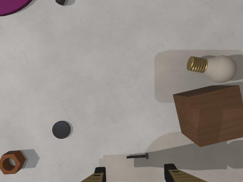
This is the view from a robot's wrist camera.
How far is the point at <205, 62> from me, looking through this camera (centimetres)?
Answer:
The point at <205, 62> lies at roughly 15.6 centimetres from the camera.
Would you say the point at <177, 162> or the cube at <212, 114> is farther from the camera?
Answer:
In this photo, of the point at <177, 162> and the cube at <212, 114>, the more distant one is the point at <177, 162>.
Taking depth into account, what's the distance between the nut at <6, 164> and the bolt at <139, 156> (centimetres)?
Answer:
Taking depth into account, the nut at <6, 164> and the bolt at <139, 156> are 13.3 centimetres apart.
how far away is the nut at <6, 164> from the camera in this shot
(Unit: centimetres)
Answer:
The z-distance from the camera to the nut at <6, 164> is 17.1 centimetres.
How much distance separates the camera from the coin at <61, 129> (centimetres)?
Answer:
The estimated depth of the coin at <61, 129> from the camera is 17.3 centimetres.
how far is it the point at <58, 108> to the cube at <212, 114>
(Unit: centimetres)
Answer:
The distance of the point at <58, 108> from the cube at <212, 114> is about 14.1 centimetres.
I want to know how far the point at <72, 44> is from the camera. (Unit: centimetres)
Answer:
The point at <72, 44> lies at roughly 17.2 centimetres from the camera.
